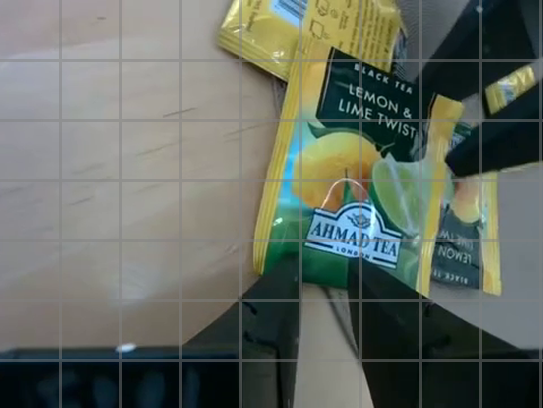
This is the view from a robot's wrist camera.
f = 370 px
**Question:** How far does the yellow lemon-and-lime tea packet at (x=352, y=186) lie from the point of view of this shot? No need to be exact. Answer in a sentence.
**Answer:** The z-distance from the camera to the yellow lemon-and-lime tea packet at (x=352, y=186) is 0.10 m.

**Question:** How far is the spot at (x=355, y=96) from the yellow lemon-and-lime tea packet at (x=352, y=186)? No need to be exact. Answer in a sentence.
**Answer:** The spot at (x=355, y=96) and the yellow lemon-and-lime tea packet at (x=352, y=186) are 0.03 m apart.

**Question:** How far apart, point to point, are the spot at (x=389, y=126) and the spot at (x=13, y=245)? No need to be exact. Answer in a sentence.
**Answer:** distance from the spot at (x=389, y=126) to the spot at (x=13, y=245) is roughly 0.10 m

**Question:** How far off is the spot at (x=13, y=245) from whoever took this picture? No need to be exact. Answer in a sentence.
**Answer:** The camera's distance to the spot at (x=13, y=245) comes out to 0.07 m.

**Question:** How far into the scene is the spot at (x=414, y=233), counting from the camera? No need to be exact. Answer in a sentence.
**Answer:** The z-distance from the camera to the spot at (x=414, y=233) is 0.11 m.

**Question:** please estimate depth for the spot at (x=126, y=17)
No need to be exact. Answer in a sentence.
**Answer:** Measured from the camera, the spot at (x=126, y=17) is 0.09 m away.

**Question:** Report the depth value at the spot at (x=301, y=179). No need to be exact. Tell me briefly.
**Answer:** The spot at (x=301, y=179) is at a depth of 0.10 m.

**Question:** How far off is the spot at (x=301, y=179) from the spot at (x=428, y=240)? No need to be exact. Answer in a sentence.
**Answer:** The 3D distance between the spot at (x=428, y=240) and the spot at (x=301, y=179) comes to 0.05 m.

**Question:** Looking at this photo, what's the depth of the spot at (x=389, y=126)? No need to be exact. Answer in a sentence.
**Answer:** The range from the camera to the spot at (x=389, y=126) is 0.11 m.

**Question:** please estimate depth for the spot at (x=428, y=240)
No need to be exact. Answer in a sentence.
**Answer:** The distance between the lens and the spot at (x=428, y=240) is 0.11 m.

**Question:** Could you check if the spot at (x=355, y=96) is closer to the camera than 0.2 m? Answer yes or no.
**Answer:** Yes.

